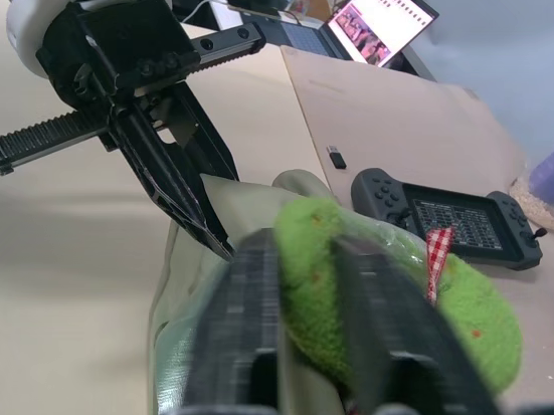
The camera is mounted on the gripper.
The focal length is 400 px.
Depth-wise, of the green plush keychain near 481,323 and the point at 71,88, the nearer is the green plush keychain near 481,323.
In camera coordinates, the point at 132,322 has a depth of 10.1 inches.
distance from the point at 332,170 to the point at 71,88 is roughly 12.6 inches
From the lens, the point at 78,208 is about 11.7 inches away.
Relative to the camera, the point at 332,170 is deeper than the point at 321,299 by 13.9 inches.
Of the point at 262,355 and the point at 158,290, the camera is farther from the point at 158,290.
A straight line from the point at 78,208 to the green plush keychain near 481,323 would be 11.1 inches long.
